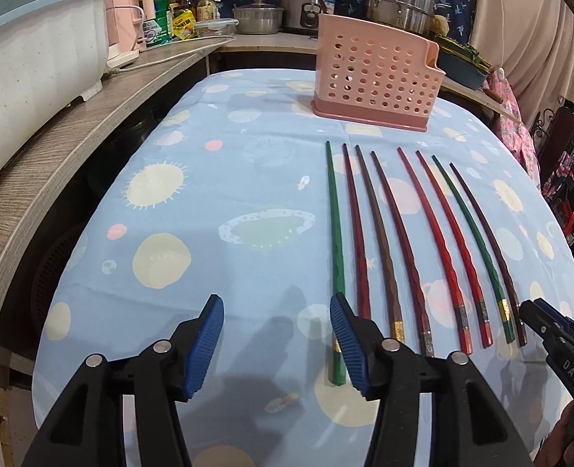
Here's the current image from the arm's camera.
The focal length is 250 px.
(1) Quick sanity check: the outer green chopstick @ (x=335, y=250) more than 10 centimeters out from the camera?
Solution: yes
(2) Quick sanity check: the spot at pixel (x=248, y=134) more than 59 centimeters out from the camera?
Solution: no
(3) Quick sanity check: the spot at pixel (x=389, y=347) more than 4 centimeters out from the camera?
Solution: yes
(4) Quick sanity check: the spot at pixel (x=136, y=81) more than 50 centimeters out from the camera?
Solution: no
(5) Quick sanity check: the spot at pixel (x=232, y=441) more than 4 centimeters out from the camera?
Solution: yes
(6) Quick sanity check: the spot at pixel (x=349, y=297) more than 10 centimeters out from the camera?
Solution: yes
